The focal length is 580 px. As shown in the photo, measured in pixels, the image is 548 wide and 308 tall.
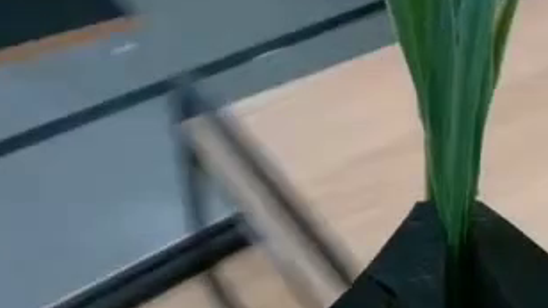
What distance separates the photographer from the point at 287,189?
298 mm

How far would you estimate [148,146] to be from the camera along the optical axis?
1949 mm

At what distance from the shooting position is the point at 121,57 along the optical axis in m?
2.27

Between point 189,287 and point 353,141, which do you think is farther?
point 189,287

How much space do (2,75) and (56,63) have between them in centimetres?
17.2

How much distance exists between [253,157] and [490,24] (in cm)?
23.0

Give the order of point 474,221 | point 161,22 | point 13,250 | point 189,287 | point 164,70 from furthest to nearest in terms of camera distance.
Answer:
point 161,22 → point 164,70 → point 13,250 → point 189,287 → point 474,221

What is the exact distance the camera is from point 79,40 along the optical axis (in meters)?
2.35

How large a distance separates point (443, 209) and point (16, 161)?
6.546 feet

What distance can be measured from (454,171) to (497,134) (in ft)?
0.82

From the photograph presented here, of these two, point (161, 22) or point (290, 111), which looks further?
point (161, 22)

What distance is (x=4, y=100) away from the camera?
6.917ft

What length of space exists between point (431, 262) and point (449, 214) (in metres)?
0.02

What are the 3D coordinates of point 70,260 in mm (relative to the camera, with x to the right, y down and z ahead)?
(-526, 281, 1669)

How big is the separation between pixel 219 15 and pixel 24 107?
816 mm

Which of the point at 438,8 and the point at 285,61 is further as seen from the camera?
the point at 285,61

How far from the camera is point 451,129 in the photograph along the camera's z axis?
0.10 metres

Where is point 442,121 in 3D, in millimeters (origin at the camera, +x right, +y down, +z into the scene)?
(29, -6, 97)

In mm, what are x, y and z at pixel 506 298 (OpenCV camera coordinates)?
(28, 18, 67)

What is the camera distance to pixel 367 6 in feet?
8.19

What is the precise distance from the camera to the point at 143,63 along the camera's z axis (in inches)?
88.05

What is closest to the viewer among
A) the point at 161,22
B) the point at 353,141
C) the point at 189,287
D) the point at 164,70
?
the point at 353,141

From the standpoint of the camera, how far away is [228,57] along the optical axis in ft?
7.37
